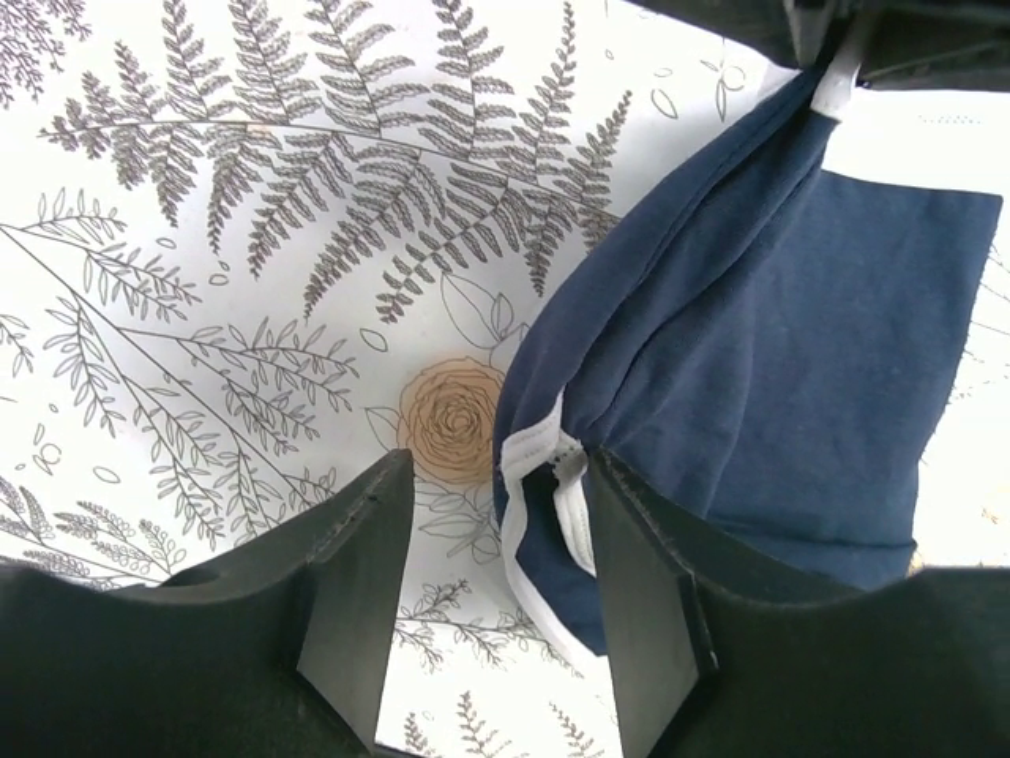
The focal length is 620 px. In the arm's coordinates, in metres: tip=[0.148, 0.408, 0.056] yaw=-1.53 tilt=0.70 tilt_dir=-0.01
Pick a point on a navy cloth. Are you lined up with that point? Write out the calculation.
Navy cloth: at (755, 340)
Spot straight below the gripper: (499, 461)
Error right in the picture: about 0.073 m
Error up in the picture: about 0.027 m
Picture right, in the arm's axes = (cos(yaw), sin(yaw)) = (cos(-1.53), sin(-1.53)) = (0.041, -0.999)
Picture up, in the arm's axes = (-sin(yaw), cos(yaw)) = (0.999, 0.041)
Move = error right * picture right + error up * picture up = 0.073 * (0.041, -0.999) + 0.027 * (0.999, 0.041) = (0.030, -0.072) m
Target = tip + move = (0.148, 0.408) + (0.030, -0.072) = (0.178, 0.336) m
Length of the move = sqrt(0.030^2 + (-0.072)^2) = 0.078 m
Lined up (within 0.02 m)? 0.078 >= 0.02, so no
